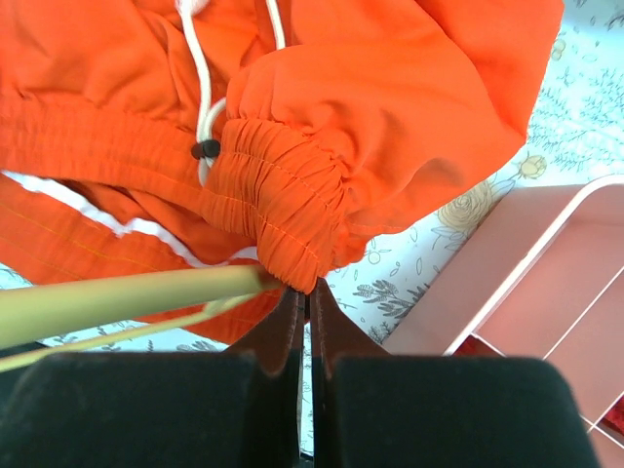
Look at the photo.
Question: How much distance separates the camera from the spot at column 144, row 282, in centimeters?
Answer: 9.5

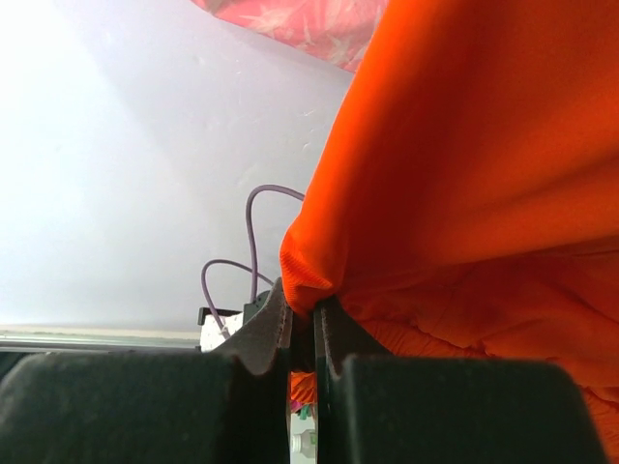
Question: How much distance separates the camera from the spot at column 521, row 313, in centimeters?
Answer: 17.7

